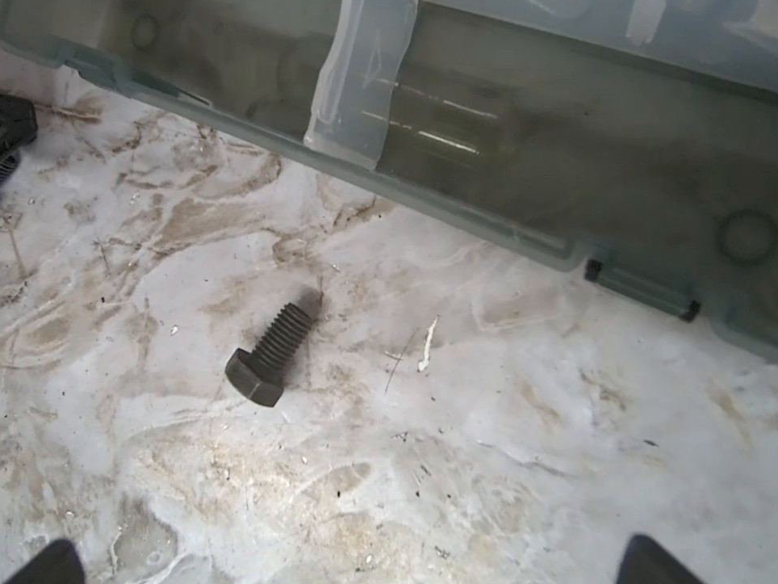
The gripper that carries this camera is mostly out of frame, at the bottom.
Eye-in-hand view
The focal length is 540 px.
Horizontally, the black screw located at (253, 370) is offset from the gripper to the left.
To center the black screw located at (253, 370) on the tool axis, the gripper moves 4 centimeters to the left and 3 centimeters down.
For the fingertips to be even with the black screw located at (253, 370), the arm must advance 10 centimeters.
